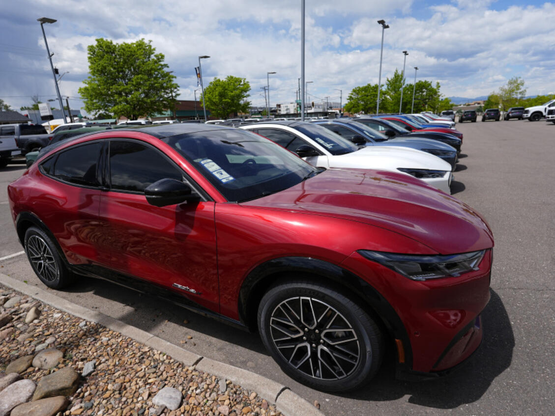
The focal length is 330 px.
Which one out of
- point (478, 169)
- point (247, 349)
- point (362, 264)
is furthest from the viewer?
point (478, 169)

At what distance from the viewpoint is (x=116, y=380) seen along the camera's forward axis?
2.26 m

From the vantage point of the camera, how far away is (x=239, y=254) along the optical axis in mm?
2075

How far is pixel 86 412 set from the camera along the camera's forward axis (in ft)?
6.68

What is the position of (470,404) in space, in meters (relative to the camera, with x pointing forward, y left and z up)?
(1.92, -1.12, -1.15)

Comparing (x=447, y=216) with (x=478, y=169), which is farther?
(x=478, y=169)

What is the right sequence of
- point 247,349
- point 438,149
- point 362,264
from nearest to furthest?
point 362,264 → point 247,349 → point 438,149

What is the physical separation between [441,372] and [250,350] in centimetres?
133

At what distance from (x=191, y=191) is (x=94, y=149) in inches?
50.0

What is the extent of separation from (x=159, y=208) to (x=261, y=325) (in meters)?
1.07

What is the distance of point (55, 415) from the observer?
1.99 m

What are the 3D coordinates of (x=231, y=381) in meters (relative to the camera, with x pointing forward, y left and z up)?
(2.14, 0.29, -1.11)

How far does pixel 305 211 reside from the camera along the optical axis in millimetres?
1992

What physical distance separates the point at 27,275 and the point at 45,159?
1.51 metres

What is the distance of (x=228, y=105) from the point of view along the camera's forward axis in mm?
53647

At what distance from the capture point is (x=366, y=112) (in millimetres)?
68562

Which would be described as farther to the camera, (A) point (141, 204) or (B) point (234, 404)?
(A) point (141, 204)

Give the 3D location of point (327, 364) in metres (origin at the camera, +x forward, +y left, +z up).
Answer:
(2.03, -0.31, -0.95)

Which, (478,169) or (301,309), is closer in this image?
(301,309)

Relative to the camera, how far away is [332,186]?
100 inches

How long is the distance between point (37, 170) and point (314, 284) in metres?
3.24

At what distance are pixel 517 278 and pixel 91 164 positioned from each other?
4.08 meters

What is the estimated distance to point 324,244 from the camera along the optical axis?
179 centimetres
